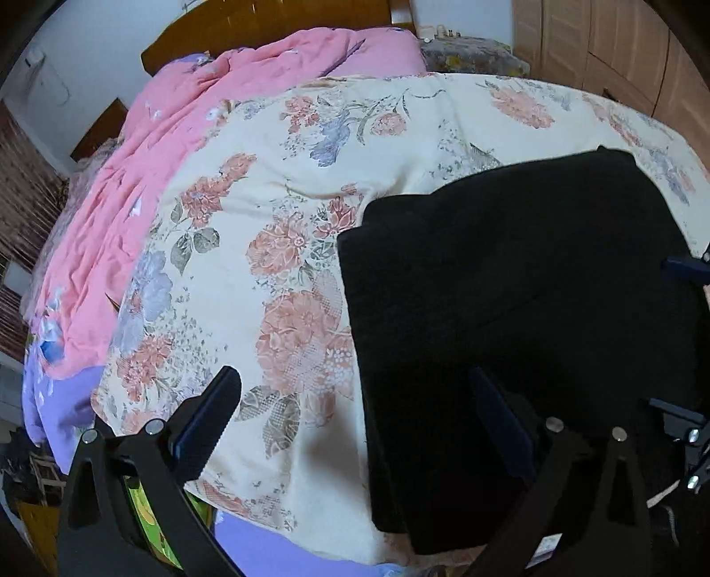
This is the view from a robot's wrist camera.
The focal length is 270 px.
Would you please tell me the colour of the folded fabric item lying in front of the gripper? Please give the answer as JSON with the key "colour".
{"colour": "black"}
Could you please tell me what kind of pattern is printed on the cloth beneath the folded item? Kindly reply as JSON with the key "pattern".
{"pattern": "floral"}
Please tell me the depth of point (533, 207) as seen from the camera. [cm]
The camera is 12.4 centimetres from point (533, 207).
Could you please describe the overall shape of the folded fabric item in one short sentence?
It is folded into a roughly rectangular shape.
